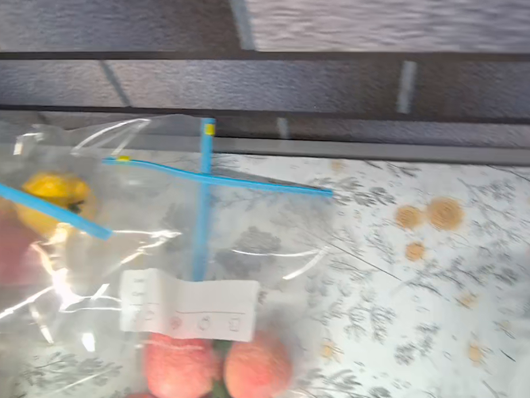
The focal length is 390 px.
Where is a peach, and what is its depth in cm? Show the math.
Location: (181, 362)
Edge pixels: (145, 368), (218, 377)
Size in pixels = √((218 − 145)² + (377 − 368)²) = 74 px
Real size ≈ 6.8 cm
Distance = focal length × real size / size in pixels = 390 × 6.8 / 74 = 35.8 cm
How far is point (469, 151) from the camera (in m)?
0.479
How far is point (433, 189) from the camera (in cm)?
45.0
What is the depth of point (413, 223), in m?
0.434
